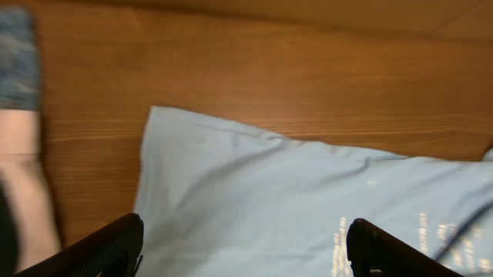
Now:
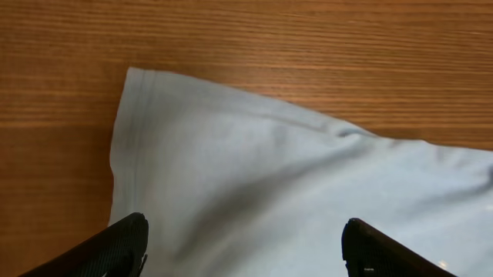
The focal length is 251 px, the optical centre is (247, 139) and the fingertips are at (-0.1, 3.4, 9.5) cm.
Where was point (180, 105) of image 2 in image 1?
[179, 126]
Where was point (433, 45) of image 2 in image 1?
[324, 89]
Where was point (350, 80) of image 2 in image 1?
[275, 109]
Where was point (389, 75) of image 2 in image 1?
[299, 106]
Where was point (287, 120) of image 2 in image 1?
[238, 132]
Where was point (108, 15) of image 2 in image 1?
[139, 80]
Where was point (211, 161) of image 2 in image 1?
[196, 156]
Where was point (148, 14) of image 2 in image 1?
[160, 78]
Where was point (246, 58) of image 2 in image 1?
[215, 99]
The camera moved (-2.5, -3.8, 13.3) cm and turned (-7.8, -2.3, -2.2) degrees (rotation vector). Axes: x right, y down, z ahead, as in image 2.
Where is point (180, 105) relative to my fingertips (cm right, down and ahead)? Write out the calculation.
Match in image 1: (179, 126)
Lens distortion: small, but the parallax is too slight for a reliable depth
Estimated depth ~ 16.6 cm
Right of the camera = (x - centre x) * depth / focal length = (180 - 247) * 16.6 / 251 = -4.4 cm
Down from the camera = (y - centre y) * depth / focal length = (105 - 139) * 16.6 / 251 = -2.2 cm
Offset = (right, down, depth) - fingertips = (-4.4, -2.2, 16.6) - (-0.1, 3.4, 9.5) = (-4.3, -5.6, 7.1) cm
Between the fingers? no
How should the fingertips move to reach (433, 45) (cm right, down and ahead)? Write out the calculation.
Match in image 1: (324, 89)
Lens distortion: small
Corrected for the turn = (324, 89) rotated by (7.8, 2.3, 2.2) degrees = (341, 55)
Disparity in x = 341 - 433 = -92 px
Pixels from centre = 341 - 247 = 94 px
Depth = (focal length * move right - pixels from centre * move ahead) / disparity = (251 * (-2.5) - 94 * 13.3) / (-92) = (-627.5 - 1250.2) / (-92) = -1877.7 / (-92) = 20.4 cm
Right of the camera ~ 15.3 cm
Down from the camera ~ -7.8 cm
Offset = (right, down, depth) - fingertips = (15.3, -7.8, 20.4) - (-0.1, 3.4, 9.5) = (15.4, -11.2, 10.9) cm
Between the fingers? no
